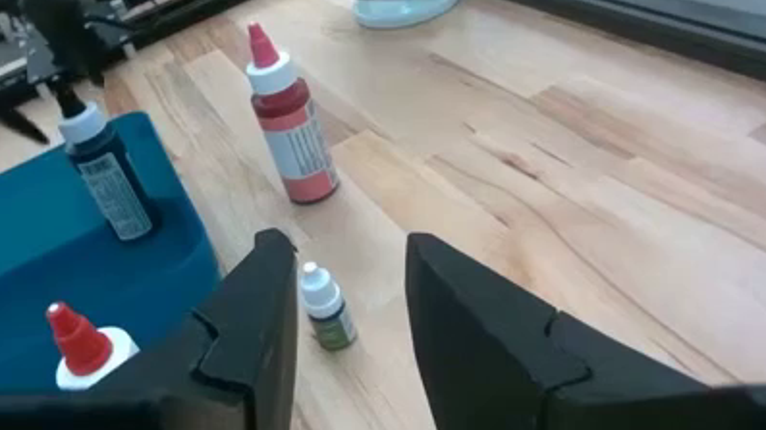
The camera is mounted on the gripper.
The estimated depth of the red-tipped bottle at x=93, y=348 from the camera is 202 millimetres.
The estimated depth of the red-topped bottle at x=282, y=105 from the camera is 362 millimetres.
In the left-right direction, the red-tipped bottle at x=93, y=348 is displaced from the claw by 75 millimetres left.
